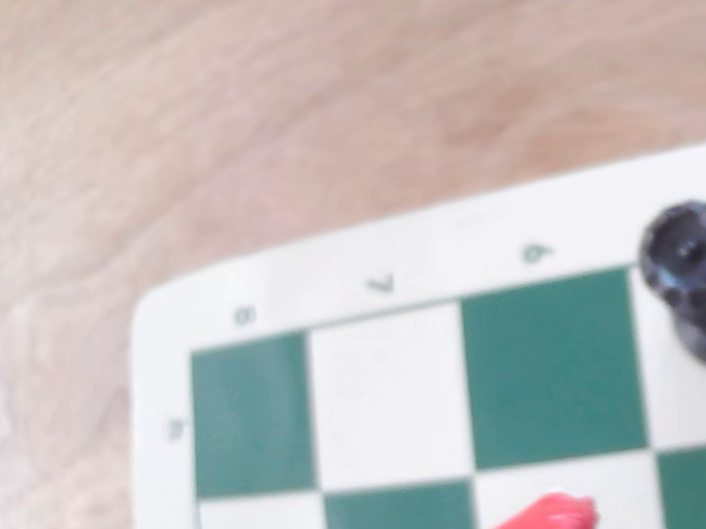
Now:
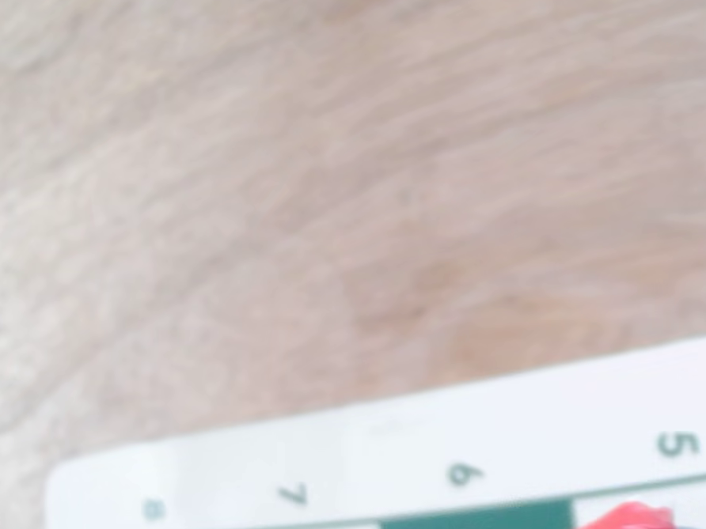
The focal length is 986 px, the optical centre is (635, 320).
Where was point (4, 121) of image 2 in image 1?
[98, 8]
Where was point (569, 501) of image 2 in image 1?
[626, 270]
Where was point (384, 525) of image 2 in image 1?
[463, 302]
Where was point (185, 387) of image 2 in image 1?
[282, 206]
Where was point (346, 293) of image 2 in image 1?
[436, 116]
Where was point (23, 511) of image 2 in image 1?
[107, 340]
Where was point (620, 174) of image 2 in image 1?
[671, 16]
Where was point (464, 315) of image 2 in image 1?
[539, 126]
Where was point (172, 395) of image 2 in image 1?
[269, 214]
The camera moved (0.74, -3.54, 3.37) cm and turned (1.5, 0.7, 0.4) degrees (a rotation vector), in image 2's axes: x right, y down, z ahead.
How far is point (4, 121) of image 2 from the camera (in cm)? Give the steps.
In image 1: (98, 8)
Lens distortion: too large to triangulate
Depth ≈ 22.4 cm
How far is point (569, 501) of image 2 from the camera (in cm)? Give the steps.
In image 1: (626, 270)
Lens distortion: small
Without the rotation = (626, 270) rotated by (-1.5, -0.7, -0.4) degrees = (614, 296)
Parallax in y = 296 - 501 = -205 px
Pixels from centre = 296 - 320 = -24 px
Depth = (focal length * move down - pixels from centre * move ahead) / parallax = (986 * (-3.54) - (-24) * 3.37) / (-205) = (-3490.44 - (-80.88)) / (-205) = -3409.56 / (-205) = 16.6 cm
